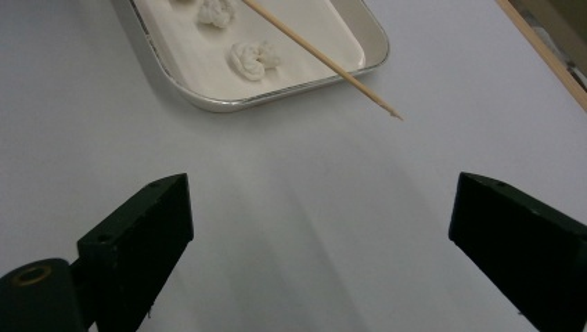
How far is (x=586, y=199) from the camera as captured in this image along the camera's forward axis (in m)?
0.24

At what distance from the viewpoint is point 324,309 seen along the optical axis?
0.14 m

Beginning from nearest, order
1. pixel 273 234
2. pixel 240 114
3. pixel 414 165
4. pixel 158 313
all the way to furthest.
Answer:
pixel 158 313 < pixel 273 234 < pixel 240 114 < pixel 414 165

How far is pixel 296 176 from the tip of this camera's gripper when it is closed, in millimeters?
47

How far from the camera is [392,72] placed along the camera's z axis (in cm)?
22.3

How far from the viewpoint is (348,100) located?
195mm

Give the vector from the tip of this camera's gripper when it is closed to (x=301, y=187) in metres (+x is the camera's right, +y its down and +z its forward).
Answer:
(-0.005, 0.005, 0.045)

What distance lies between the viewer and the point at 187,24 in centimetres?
17.3

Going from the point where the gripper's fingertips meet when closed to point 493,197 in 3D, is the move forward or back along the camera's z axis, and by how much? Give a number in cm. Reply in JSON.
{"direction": "back", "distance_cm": 3.5}

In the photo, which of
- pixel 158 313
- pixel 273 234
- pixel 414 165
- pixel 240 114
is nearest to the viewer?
pixel 158 313

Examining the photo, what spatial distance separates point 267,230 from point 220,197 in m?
0.03

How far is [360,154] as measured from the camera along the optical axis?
0.18 m

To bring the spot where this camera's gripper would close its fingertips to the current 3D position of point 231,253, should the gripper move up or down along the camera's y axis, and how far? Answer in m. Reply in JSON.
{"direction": "down", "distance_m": 0.032}

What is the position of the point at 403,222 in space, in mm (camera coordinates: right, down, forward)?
(63, 32, 171)

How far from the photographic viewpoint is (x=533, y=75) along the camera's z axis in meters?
0.30

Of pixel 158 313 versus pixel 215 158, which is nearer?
pixel 158 313

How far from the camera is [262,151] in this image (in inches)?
6.22

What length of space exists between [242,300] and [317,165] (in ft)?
0.26

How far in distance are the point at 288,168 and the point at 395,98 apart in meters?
0.10

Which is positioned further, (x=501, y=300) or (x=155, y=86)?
(x=501, y=300)

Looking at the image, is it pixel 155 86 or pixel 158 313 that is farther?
pixel 155 86

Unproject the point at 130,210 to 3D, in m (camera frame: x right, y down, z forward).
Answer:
(-0.036, 0.010, 0.067)

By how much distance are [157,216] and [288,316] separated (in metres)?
0.09

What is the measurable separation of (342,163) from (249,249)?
0.07 m

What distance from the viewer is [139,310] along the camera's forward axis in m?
0.06

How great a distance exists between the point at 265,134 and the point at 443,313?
13.2 centimetres

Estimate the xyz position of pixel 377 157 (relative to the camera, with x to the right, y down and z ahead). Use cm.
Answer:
(5.1, -0.5, 18.4)
